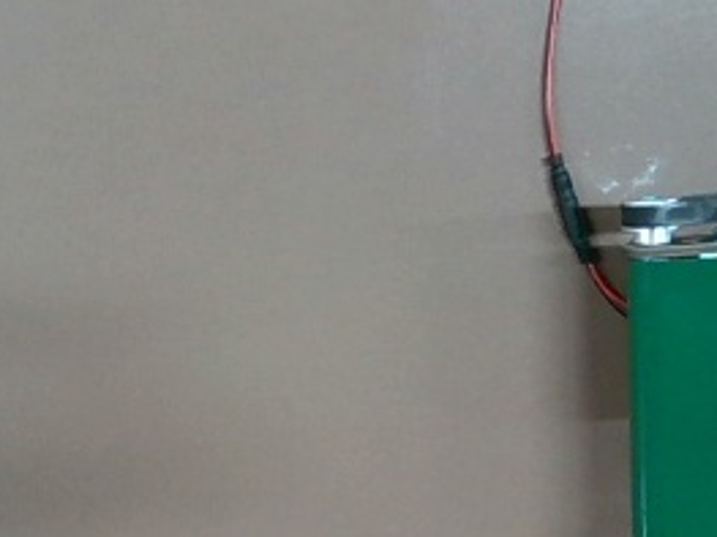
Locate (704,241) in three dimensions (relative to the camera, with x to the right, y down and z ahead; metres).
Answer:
(0.163, -0.012, 0.512)

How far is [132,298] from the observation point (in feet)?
1.849

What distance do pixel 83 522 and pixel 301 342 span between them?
0.529ft

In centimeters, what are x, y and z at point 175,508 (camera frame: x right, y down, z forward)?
(-10.3, 13.5, 58.3)

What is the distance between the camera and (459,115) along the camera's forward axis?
1.825 feet

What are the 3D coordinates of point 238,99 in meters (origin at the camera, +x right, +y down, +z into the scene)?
(-0.063, -0.087, 0.550)

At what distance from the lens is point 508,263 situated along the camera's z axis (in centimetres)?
56.9

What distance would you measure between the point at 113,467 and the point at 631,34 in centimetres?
36.0

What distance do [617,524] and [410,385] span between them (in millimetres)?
142

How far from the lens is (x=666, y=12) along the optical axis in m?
0.553

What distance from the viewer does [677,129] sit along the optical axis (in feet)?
1.843

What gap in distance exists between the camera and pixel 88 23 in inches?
21.29

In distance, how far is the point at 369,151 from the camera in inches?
21.93

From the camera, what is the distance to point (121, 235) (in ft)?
1.832

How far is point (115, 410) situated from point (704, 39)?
36.7cm

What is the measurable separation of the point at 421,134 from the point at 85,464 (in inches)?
10.12

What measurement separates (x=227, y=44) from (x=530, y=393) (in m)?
0.246

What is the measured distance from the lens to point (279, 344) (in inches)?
22.48
